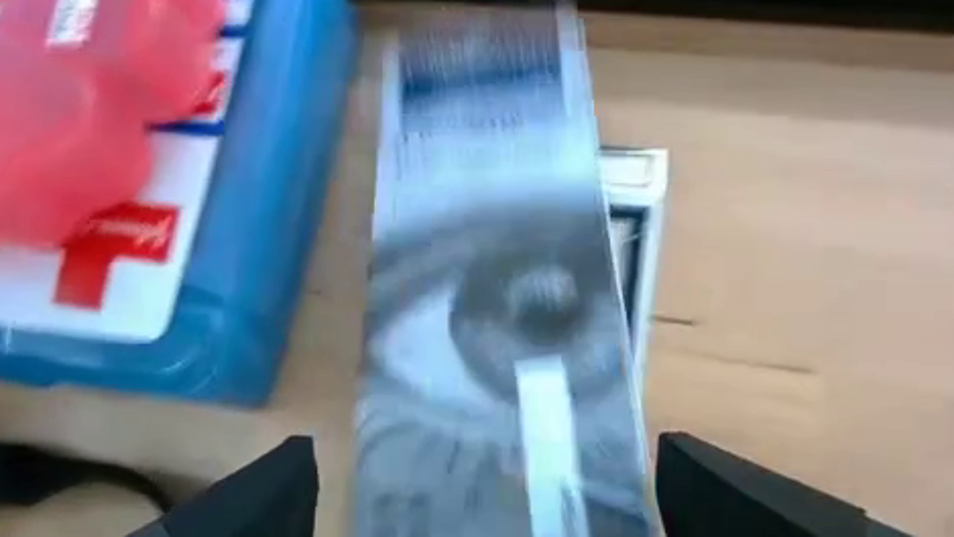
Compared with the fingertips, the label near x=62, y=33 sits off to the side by 8.9 centimeters to the left.
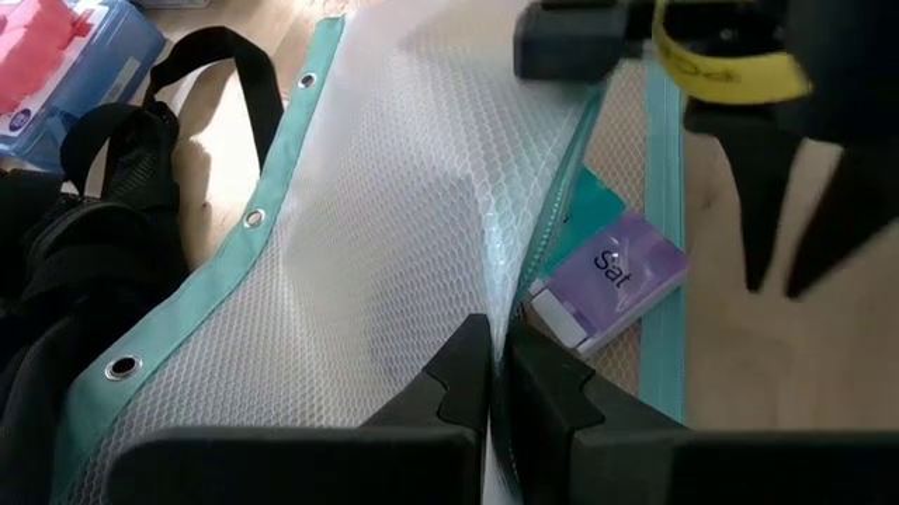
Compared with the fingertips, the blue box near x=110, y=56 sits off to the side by 29.4 centimeters to the left.
